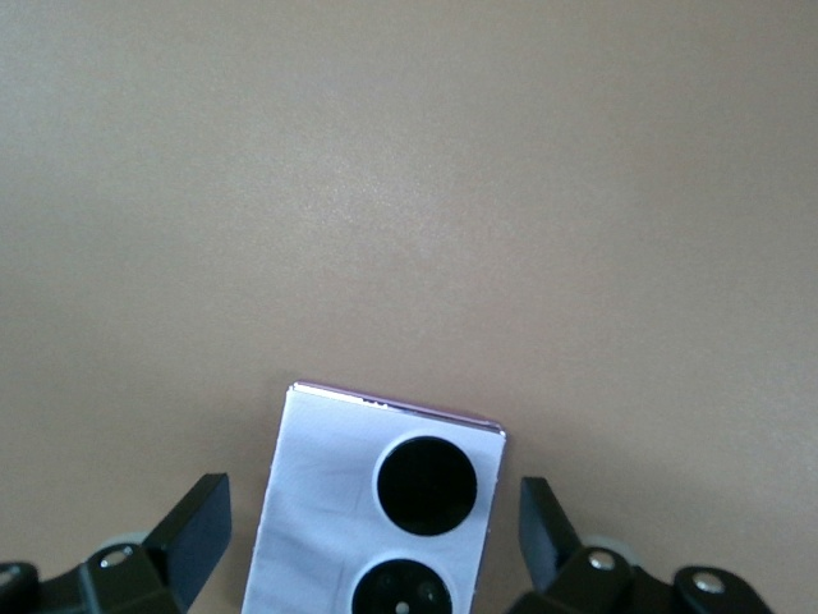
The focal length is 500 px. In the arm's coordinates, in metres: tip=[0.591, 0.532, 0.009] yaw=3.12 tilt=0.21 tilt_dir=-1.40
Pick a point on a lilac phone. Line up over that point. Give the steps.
Lilac phone: pixel (371, 500)
Going straight down, the gripper lands at: (379, 489)
Error right in the picture ≈ -0.002 m
Error up in the picture ≈ -0.002 m
Picture right, in the arm's axes = (cos(yaw), sin(yaw)) = (cos(3.12), sin(3.12)) = (-1.000, 0.022)
Picture up, in the arm's axes = (-sin(yaw), cos(yaw)) = (-0.022, -1.000)
Move = error right * picture right + error up * picture up = -0.002 * (-1.000, 0.022) + (-0.002) * (-0.022, -1.000) = (0.002, 0.002) m
Target = tip + move = (0.591, 0.532) + (0.002, 0.002) = (0.593, 0.534) m
Distance to move = sqrt(0.002^2 + 0.002^2) = 0.003 m
Lined up before the move (within 0.02 m)? 0.003 < 0.02, so yes
